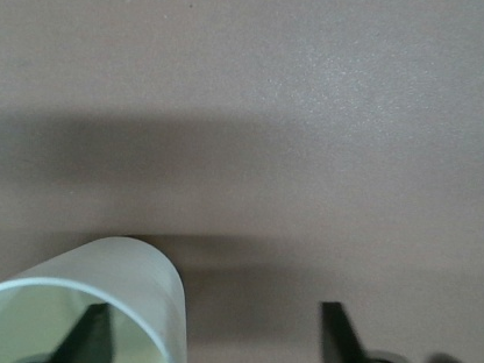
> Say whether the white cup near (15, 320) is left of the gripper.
yes
